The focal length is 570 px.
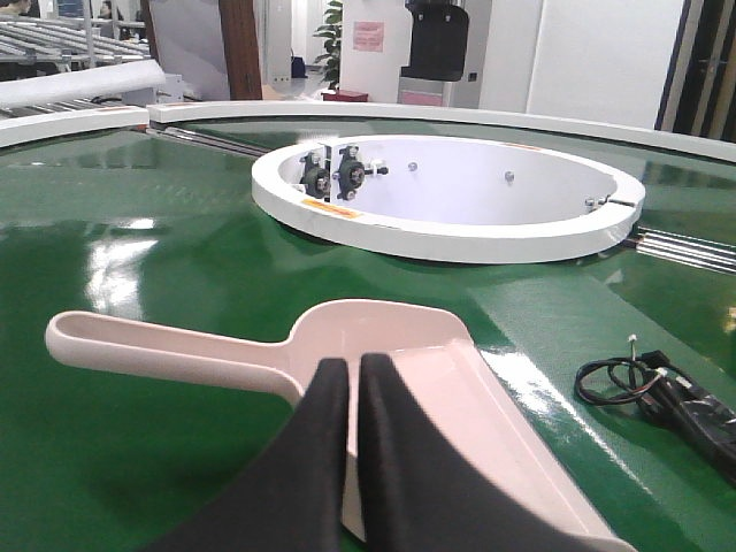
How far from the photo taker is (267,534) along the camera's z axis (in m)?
0.066

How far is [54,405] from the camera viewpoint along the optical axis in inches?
14.71

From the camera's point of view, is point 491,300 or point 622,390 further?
point 491,300

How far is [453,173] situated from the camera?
118.6cm

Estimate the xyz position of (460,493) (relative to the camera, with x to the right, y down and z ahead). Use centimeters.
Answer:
(1.4, 3.2, 7.4)

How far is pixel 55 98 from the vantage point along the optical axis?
4.995 ft

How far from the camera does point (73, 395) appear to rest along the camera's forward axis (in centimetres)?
38.3

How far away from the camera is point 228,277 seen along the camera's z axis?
57.0cm

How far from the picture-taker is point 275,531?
66 millimetres

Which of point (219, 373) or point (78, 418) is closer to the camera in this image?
point (219, 373)

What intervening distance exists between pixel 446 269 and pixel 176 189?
0.445 m

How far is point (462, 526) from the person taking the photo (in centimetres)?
6.7

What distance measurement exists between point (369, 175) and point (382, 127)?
48.7cm

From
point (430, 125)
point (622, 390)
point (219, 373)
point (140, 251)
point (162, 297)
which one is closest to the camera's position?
point (219, 373)

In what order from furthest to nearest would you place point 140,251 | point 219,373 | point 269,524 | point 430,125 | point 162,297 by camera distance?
point 430,125 → point 140,251 → point 162,297 → point 219,373 → point 269,524

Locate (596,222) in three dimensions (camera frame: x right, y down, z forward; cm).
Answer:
(29.5, -3.5, 68.7)

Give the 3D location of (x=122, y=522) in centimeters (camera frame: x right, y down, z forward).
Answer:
(-11.5, 13.7, 28.9)

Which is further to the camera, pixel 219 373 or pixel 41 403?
pixel 41 403

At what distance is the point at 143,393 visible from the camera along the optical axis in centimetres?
38.8

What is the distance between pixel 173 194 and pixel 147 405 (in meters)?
0.497

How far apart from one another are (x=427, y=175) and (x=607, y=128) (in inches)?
25.19

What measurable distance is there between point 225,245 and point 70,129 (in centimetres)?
70.5

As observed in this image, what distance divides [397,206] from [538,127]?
2.157ft
